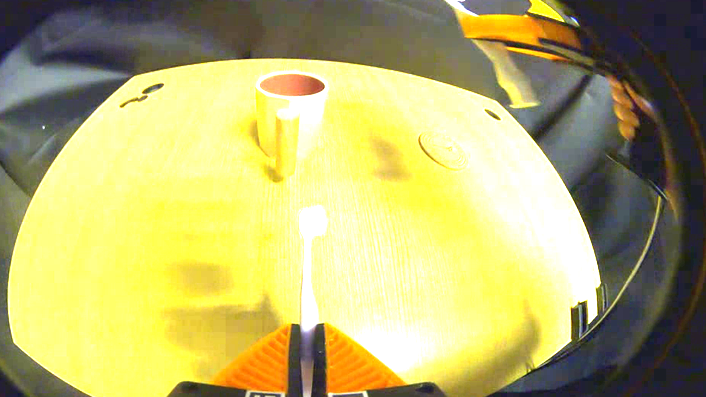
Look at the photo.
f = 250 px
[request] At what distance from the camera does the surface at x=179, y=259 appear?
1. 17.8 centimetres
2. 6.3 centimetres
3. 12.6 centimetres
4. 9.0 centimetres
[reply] 1
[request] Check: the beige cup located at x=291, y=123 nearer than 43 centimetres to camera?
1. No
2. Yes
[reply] 2
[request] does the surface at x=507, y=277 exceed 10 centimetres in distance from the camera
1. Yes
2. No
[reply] 1
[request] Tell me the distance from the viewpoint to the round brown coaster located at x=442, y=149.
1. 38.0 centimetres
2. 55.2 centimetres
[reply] 1
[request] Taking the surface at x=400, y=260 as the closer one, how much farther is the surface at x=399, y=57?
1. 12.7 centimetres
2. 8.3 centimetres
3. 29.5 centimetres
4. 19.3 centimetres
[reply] 3
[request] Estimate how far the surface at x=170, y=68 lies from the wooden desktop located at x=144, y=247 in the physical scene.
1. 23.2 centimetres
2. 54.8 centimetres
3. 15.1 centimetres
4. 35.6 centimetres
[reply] 2
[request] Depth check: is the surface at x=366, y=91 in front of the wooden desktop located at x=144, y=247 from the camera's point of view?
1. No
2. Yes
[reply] 1
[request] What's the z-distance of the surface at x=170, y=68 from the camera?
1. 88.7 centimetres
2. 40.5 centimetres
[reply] 2
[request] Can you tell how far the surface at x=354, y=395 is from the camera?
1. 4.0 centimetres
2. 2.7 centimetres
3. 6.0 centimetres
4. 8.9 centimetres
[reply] 3
